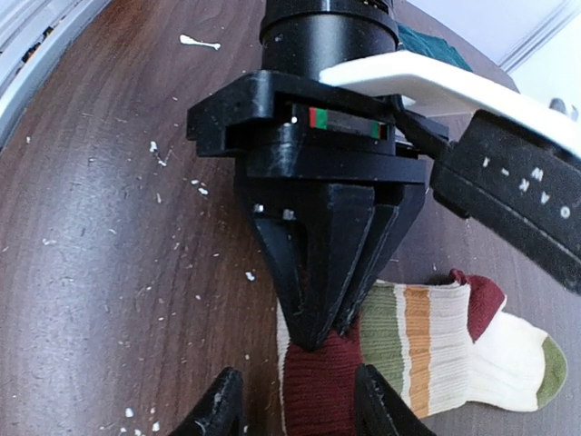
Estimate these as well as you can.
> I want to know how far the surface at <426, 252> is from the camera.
8.0 inches.
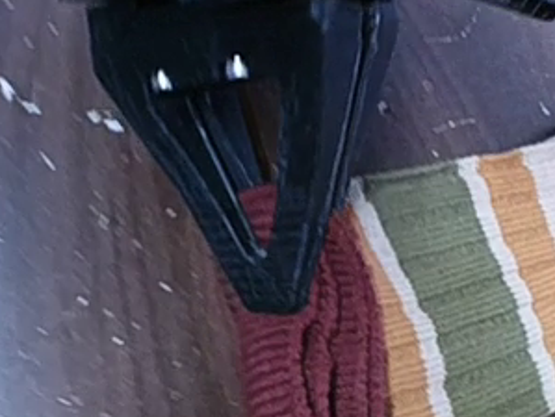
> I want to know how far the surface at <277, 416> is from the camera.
5.9 inches.
